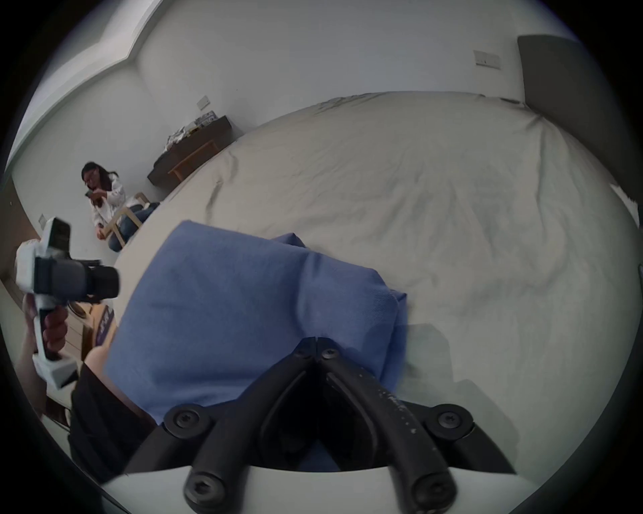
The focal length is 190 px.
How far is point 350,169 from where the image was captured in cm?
25.2

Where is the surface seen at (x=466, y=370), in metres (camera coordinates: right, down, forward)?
(0.085, 0.066, 0.077)

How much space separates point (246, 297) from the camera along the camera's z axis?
131mm

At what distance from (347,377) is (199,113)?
221.0cm

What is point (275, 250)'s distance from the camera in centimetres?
14.4

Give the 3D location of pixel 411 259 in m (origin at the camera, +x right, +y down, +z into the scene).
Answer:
(0.069, 0.002, 0.136)

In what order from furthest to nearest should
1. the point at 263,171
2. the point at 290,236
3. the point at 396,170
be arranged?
the point at 263,171 → the point at 396,170 → the point at 290,236

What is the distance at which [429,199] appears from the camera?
16.8cm

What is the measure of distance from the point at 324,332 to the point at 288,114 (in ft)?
4.79

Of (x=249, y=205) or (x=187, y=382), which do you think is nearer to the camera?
(x=187, y=382)

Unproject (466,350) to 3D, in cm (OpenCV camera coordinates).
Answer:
(8.8, 5.6, 8.4)

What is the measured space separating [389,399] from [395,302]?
0.07 metres

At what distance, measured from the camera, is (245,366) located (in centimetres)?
11.0

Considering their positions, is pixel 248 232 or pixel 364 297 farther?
pixel 248 232

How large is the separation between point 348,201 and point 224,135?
1.77 m

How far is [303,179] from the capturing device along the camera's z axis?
0.905ft

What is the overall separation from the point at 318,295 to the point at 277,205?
165 millimetres

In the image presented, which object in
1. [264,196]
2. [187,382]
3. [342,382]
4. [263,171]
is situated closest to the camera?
[342,382]

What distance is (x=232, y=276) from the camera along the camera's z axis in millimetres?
138

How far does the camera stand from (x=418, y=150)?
23.9 cm

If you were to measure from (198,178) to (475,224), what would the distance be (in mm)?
936

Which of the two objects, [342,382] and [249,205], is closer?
[342,382]

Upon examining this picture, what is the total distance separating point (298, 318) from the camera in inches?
4.95
